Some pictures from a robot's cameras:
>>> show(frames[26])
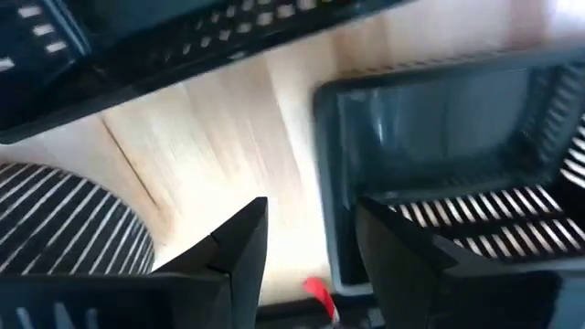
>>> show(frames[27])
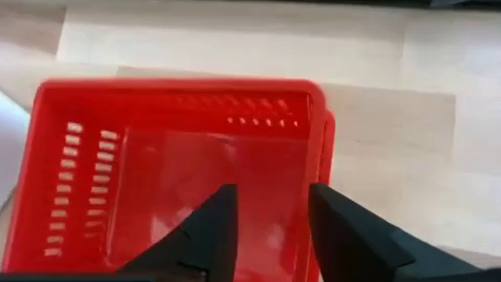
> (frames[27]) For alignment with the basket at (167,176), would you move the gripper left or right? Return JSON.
{"answer": "left"}
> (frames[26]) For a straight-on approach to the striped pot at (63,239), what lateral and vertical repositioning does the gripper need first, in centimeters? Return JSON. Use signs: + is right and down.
{"right_cm": -12.4, "down_cm": 3.2}
